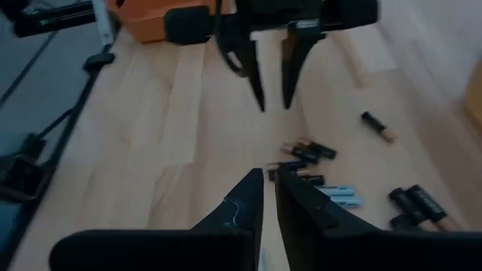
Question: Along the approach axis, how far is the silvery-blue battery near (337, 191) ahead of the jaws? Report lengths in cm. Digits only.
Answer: 10.5

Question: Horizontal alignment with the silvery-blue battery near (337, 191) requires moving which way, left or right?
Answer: right

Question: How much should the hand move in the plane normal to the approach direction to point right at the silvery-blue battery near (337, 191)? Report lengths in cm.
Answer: right: 7.9, down: 7.5

